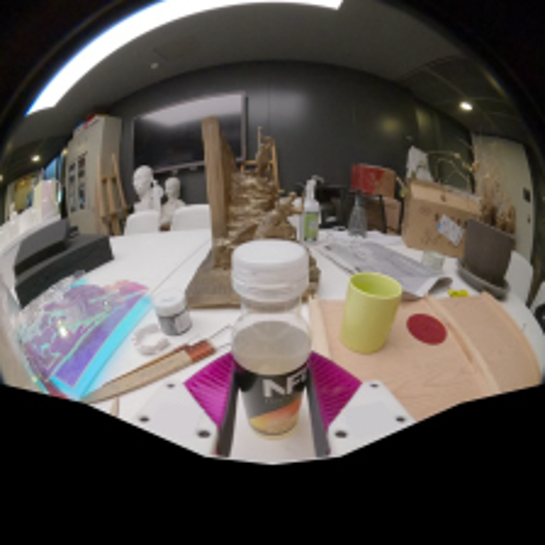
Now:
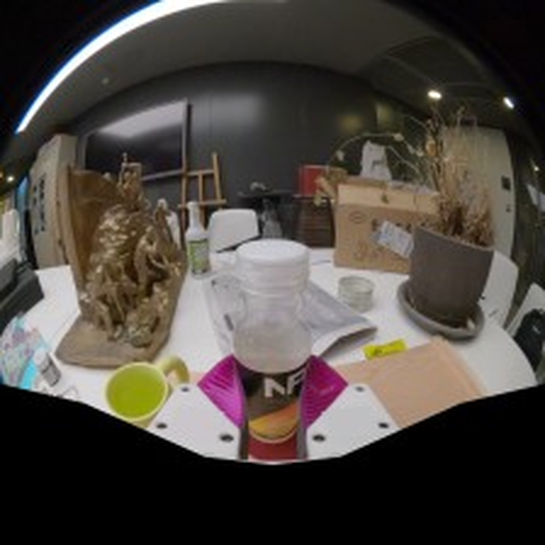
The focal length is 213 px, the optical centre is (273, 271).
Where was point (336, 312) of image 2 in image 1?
[426, 270]
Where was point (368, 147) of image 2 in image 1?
[412, 151]
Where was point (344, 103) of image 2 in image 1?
[388, 108]
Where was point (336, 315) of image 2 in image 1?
[426, 271]
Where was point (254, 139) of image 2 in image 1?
[309, 135]
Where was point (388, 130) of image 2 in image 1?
[427, 136]
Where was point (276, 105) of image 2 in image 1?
[328, 105]
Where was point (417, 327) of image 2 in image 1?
[471, 286]
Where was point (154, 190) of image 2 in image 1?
hidden
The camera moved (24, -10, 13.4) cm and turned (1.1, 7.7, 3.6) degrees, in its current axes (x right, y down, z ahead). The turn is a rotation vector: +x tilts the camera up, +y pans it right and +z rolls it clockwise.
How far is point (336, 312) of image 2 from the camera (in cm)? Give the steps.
Same point in image 1: (426, 270)
Lens distortion: too large to triangulate
Depth by eye ≈ 41.3 cm
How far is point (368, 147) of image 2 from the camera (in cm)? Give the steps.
Same point in image 1: (412, 151)
Lens distortion: too large to triangulate
Depth by eye ≈ 172.6 cm
